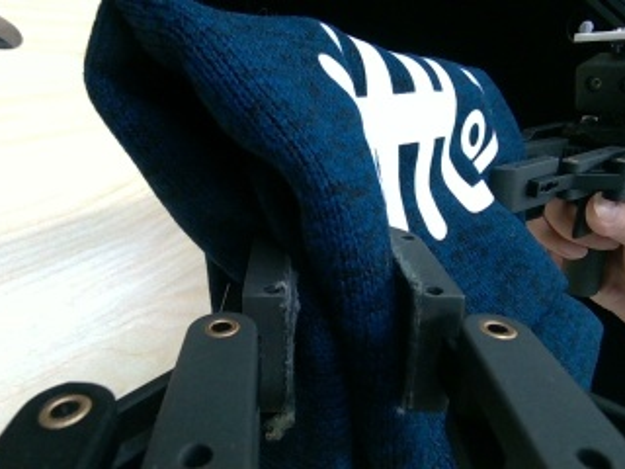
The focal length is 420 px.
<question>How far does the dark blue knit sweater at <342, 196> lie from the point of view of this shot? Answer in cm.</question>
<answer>8.0 cm</answer>
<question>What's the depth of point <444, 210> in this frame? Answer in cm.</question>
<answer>16.9 cm</answer>
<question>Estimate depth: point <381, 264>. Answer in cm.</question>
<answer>8.4 cm</answer>
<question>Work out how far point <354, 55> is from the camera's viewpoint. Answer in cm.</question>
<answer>11.9 cm</answer>
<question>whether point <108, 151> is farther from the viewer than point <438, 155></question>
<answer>yes</answer>
